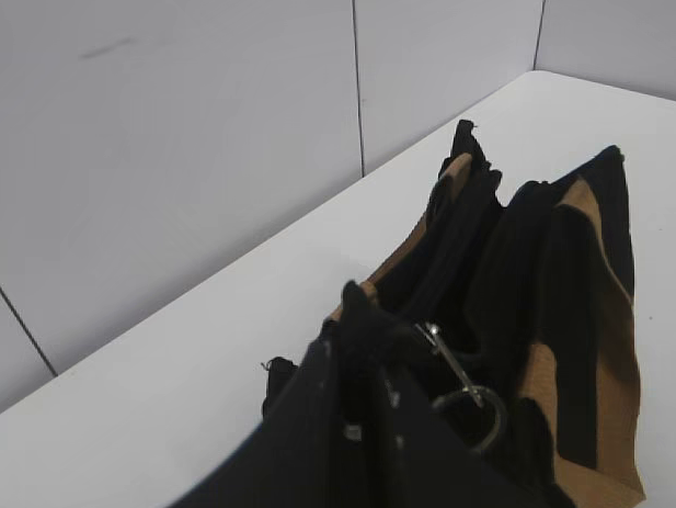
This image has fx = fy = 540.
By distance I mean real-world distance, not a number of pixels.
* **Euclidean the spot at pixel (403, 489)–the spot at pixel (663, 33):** 0.773 meters
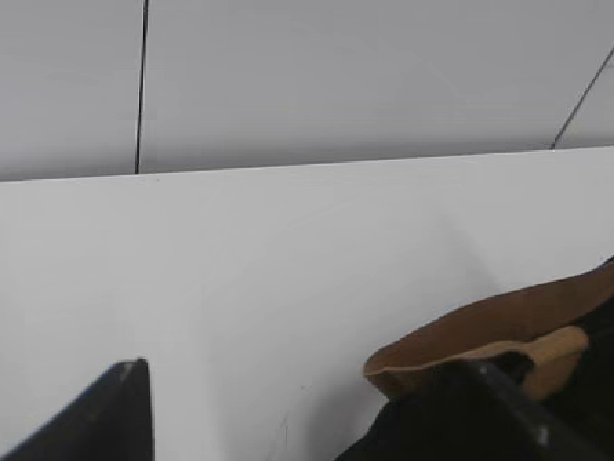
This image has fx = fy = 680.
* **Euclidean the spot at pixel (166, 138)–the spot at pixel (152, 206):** 0.050 meters
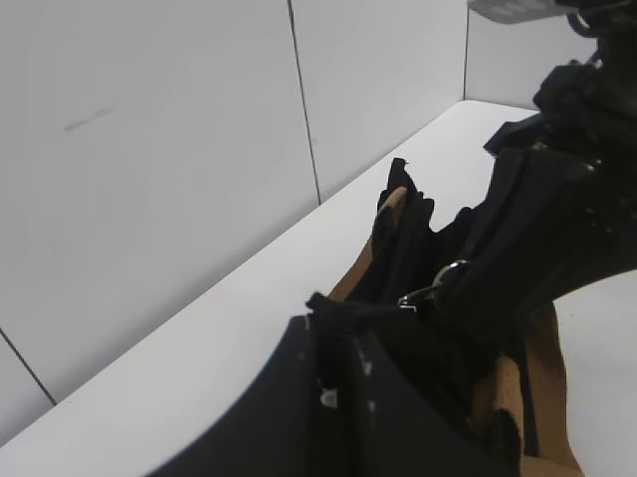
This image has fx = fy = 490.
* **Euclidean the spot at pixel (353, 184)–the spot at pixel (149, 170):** 0.290 meters
